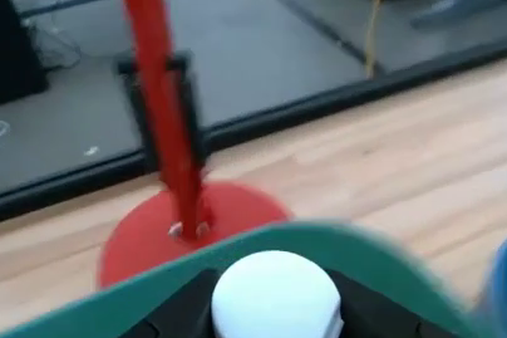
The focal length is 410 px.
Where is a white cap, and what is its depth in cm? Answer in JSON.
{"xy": [276, 295], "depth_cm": 8.8}
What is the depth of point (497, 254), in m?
0.15
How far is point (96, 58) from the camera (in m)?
2.41
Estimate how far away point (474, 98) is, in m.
0.42
